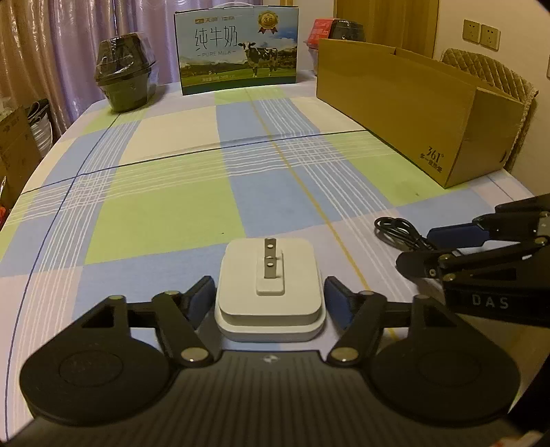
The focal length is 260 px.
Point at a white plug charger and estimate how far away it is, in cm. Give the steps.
Location: (296, 261)
Opposite edges: (217, 290), (322, 290)
Span in pixels = 322 - 217 = 105 px
Real span ≈ 5.5 cm
Distance = focal length · real span / span in pixels = 260 · 5.5 / 105 = 13.6 cm
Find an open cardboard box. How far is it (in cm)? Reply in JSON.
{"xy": [413, 103], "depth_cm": 26.1}
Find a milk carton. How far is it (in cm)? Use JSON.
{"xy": [237, 52], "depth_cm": 47.8}
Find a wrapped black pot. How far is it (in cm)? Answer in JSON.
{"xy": [124, 76], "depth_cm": 39.4}
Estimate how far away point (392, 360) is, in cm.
5.3
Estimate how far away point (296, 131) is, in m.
0.358
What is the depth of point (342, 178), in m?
0.270
